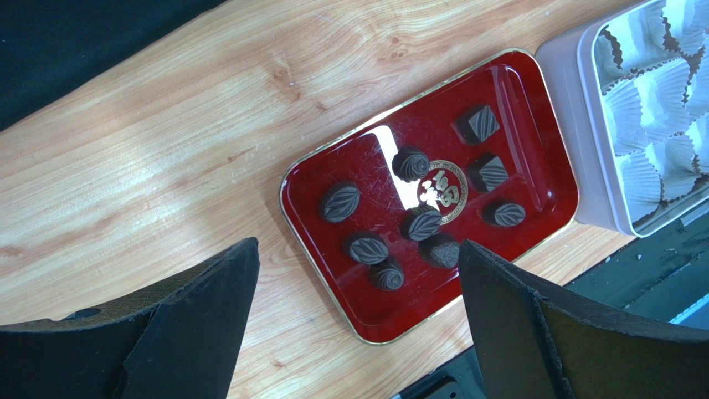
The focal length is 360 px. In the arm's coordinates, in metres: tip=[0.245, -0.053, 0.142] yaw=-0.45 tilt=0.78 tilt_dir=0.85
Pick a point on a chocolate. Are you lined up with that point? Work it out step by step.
Chocolate: pixel (338, 203)
Going straight down, the gripper lands at: (314, 205)
Error right in the picture ≈ 0.017 m
Error up in the picture ≈ 0.004 m
Picture right, in the arm's axes = (cos(yaw), sin(yaw)) = (cos(-0.45), sin(-0.45)) = (0.900, -0.435)
Picture up, in the arm's axes = (-sin(yaw), cos(yaw)) = (0.435, 0.900)
Move = error right × picture right + error up × picture up = 0.017 × (0.900, -0.435) + 0.004 × (0.435, 0.900) = (0.017, -0.004) m
Goal = tip + move = (0.245, -0.053) + (0.017, -0.004) = (0.262, -0.057) m
Length of the move = √(0.017² + (-0.004)²) = 0.017 m
Lined up (within 0.02 m)? 0.017 < 0.02, so yes
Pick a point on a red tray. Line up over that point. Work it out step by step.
Red tray: pixel (501, 83)
Going straight down, the gripper lands at: (314, 205)
Error right in the picture ≈ 0.159 m
Error up in the picture ≈ 0.100 m
Picture right, in the arm's axes = (cos(yaw), sin(yaw)) = (cos(-0.45), sin(-0.45)) = (0.900, -0.435)
Picture up, in the arm's axes = (-sin(yaw), cos(yaw)) = (0.435, 0.900)
Move = error right × picture right + error up × picture up = 0.159 × (0.900, -0.435) + 0.100 × (0.435, 0.900) = (0.187, 0.021) m
Goal = tip + move = (0.245, -0.053) + (0.187, 0.021) = (0.432, -0.032) m
Length of the move = √(0.187² + 0.021²) = 0.188 m
Lined up before moving (within 0.02 m)? 0.188 ≥ 0.02, so no
